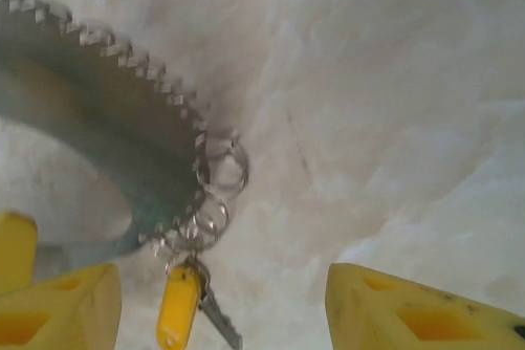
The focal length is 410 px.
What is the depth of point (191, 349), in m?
0.220
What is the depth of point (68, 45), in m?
0.169
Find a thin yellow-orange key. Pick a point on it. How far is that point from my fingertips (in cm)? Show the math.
Where the fingertips would meet: at (224, 283), depth: about 9.3 cm
Thin yellow-orange key: at (184, 283), depth: about 21.6 cm
Forward = object depth - fingertip depth = 21.6 - 9.3 = 12.3 cm
Right of the fingertips: about -2.0 cm
Down from the fingertips: about 4.6 cm
Distance = sqrt(forward^2 + right^2 + down^2) = sqrt(12.3^2 + (-2.0)^2 + 4.6^2) = 13.3 cm
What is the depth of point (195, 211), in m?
0.216
